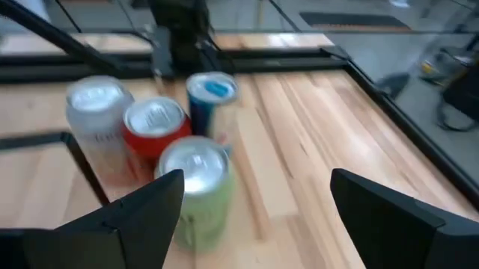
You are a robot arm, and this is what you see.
The silver-topped aluminium can at (212, 87): does the gripper go up or down in its camera picture to point straight at it?
1. down
2. up
2. up
Is the silver-topped aluminium can at (212, 87) beyond where the jaws end up after a 100 millimetres advance along their pointing direction?
1. Yes
2. No
1. Yes
Is the arm lined up on the green can at (195, 155), give or take 25 millimetres?
1. Yes
2. No
2. No
fingertips to the green can at (195, 155), forward component along the gripper's pointing direction only?
1. 132 millimetres
2. 82 millimetres
2. 82 millimetres
